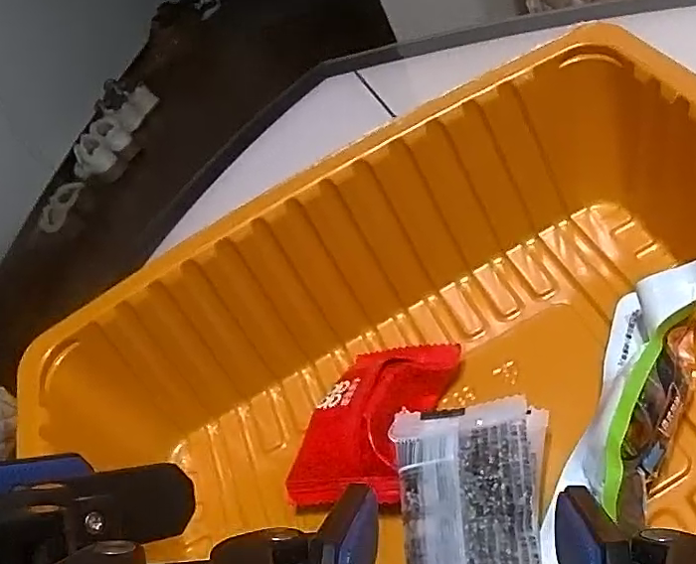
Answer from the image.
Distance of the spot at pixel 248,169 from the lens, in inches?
17.1 inches.
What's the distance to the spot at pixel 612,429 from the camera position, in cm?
19.2 centimetres.
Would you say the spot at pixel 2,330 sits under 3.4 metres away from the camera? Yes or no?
Yes.
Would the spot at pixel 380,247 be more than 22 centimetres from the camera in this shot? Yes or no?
Yes.
